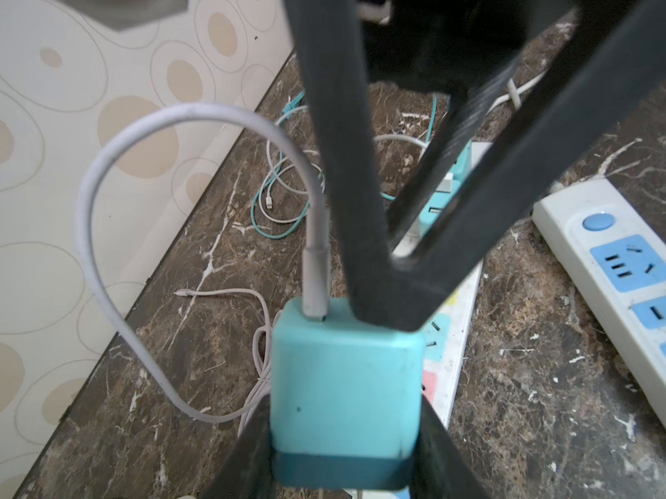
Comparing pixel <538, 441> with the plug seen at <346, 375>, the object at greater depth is pixel <538, 441>.
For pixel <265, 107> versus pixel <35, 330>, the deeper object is pixel <265, 107>.
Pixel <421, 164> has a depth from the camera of 10.4 cm.
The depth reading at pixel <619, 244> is 19.3 cm.
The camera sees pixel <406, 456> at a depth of 7.2 cm.
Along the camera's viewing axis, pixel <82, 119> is 35.8 cm out.
